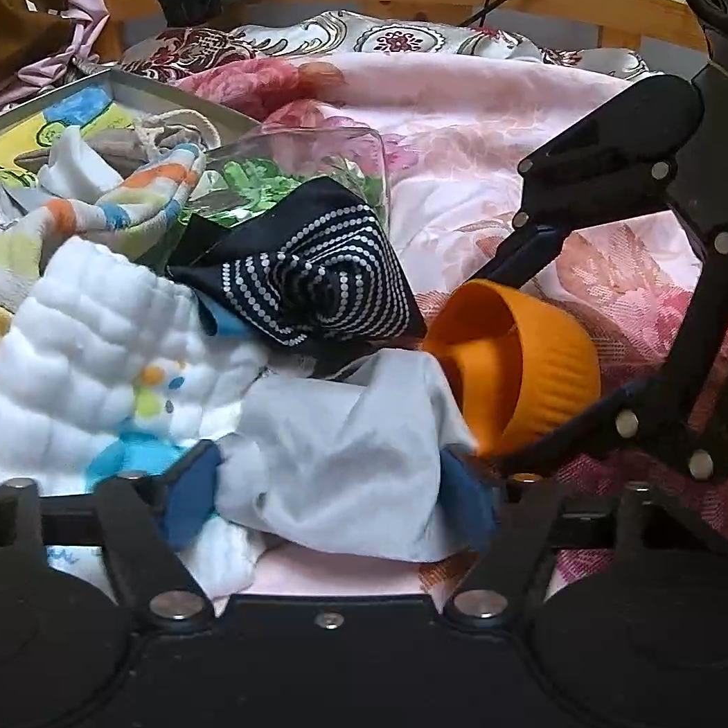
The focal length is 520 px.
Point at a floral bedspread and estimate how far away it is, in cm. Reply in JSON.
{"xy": [498, 129], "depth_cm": 34.3}
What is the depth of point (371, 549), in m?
0.130
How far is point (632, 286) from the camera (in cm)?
25.2
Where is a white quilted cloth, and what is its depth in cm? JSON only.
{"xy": [95, 366], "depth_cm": 14.8}
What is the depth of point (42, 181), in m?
0.293
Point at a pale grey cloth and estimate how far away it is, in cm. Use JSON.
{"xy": [344, 469], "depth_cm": 13.9}
